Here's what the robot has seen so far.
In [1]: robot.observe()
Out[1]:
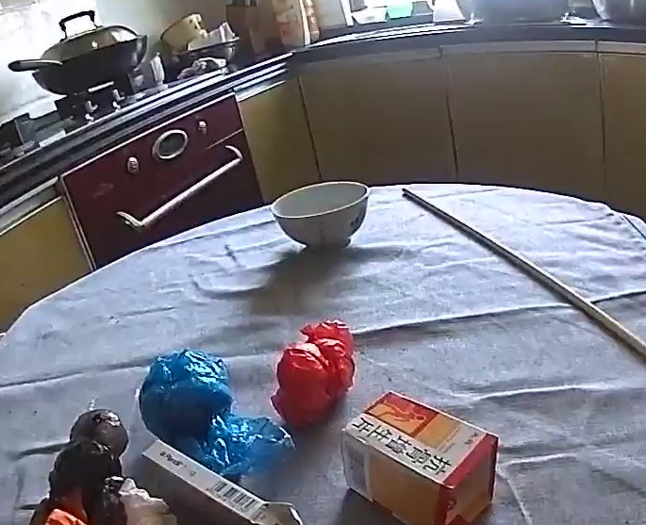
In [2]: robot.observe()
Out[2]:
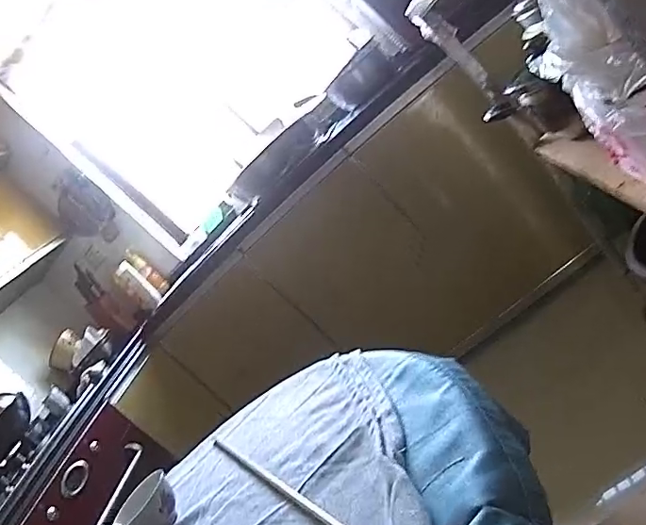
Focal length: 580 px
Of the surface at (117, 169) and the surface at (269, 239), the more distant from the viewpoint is the surface at (117, 169).
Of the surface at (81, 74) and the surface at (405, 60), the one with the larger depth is the surface at (81, 74).
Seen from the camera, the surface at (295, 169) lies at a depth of 1.660 meters.
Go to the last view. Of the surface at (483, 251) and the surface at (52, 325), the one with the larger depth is the surface at (52, 325).
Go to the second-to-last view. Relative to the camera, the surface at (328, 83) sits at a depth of 1.681 meters.
